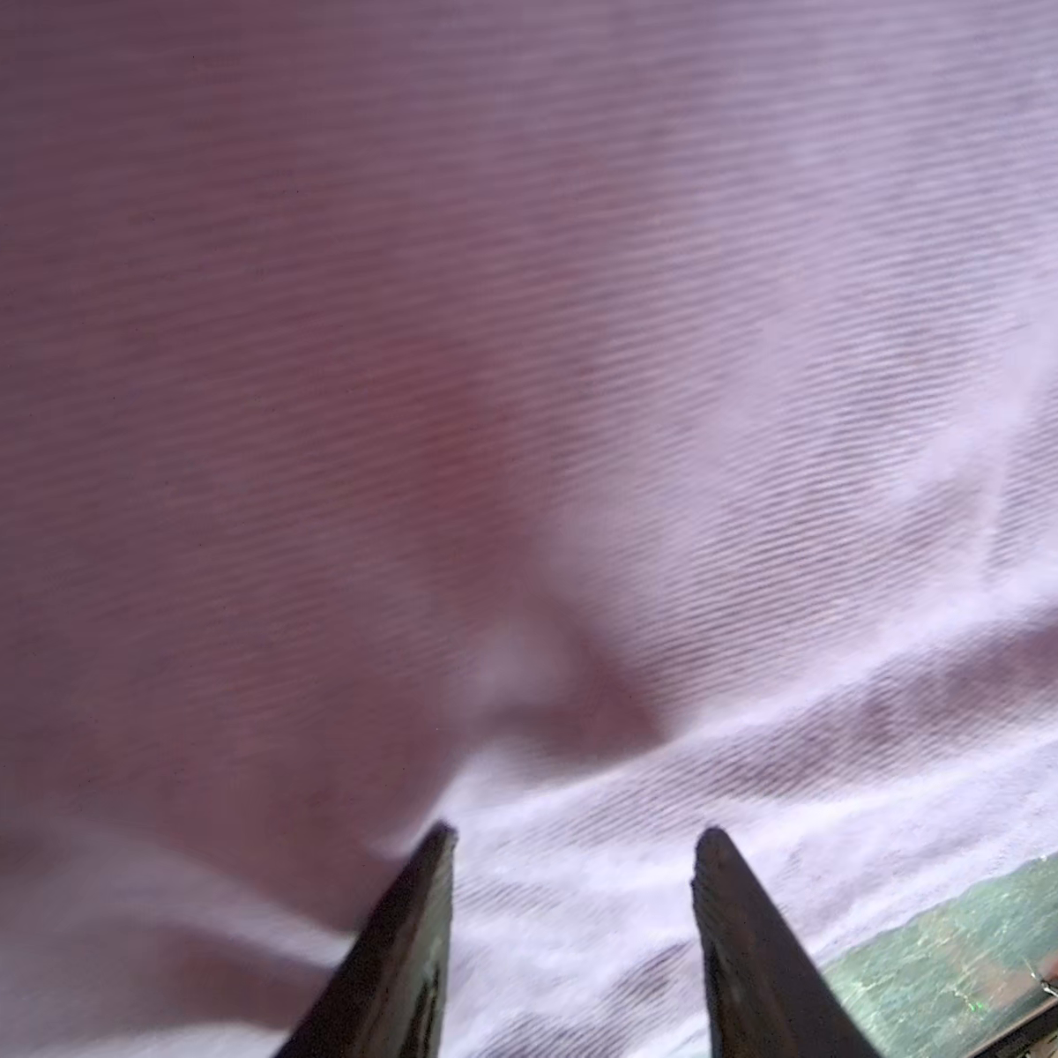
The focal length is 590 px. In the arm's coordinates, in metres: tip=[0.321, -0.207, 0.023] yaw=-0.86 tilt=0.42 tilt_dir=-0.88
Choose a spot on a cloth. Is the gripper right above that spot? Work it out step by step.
Cloth: pixel (717, 541)
Going straight down, the gripper lands at: (552, 811)
Offset right in the image ≈ 0.024 m
Offset up in the image ≈ 0.046 m
Image right, in the arm's axes = (cos(yaw), sin(yaw)) = (cos(-0.86), sin(-0.86)) = (0.652, -0.758)
Image up, in the arm's axes = (-sin(yaw), cos(yaw)) = (0.758, 0.652)
Move = offset right * image right + offset up * image up = 0.024 * (0.652, -0.758) + 0.046 * (0.758, 0.652) = (0.051, 0.012) m
New position = tip + move = (0.321, -0.207) + (0.051, 0.012) = (0.372, -0.195) m
Distance to move = sqrt(0.051^2 + 0.012^2) = 0.052 m
Lined up (within 0.02 m)? 0.052 >= 0.02, so no
